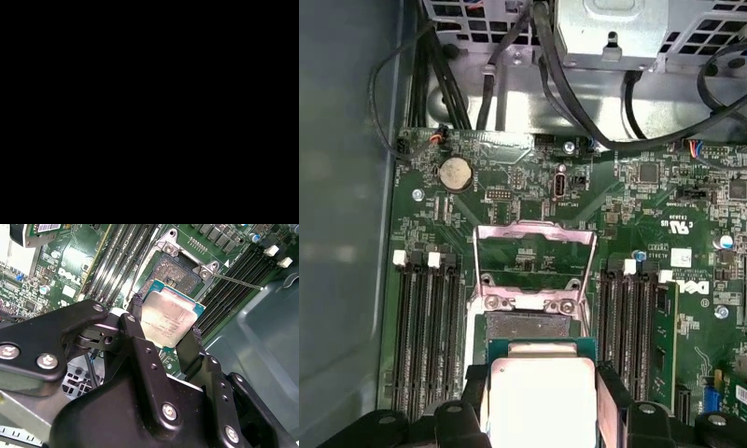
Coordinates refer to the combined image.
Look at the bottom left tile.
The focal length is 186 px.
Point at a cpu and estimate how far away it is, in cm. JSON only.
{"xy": [171, 320], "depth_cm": 14.3}
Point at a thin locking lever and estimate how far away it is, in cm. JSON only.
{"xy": [237, 281], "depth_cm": 20.2}
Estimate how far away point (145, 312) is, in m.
0.140
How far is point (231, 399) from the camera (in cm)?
8.6
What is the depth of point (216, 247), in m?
0.186
